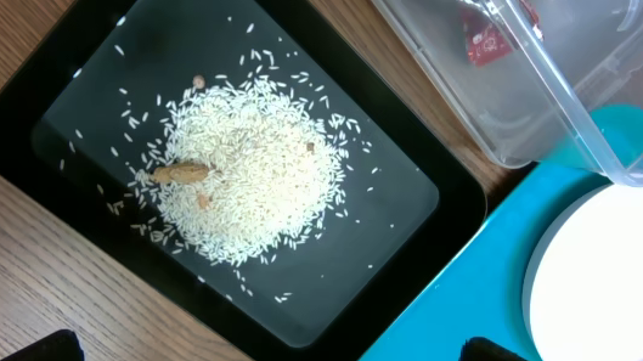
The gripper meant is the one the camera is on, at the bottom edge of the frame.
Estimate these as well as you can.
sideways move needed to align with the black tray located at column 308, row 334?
2.8 cm right
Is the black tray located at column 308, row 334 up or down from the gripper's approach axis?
down
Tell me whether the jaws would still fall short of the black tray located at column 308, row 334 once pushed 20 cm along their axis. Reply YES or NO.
NO
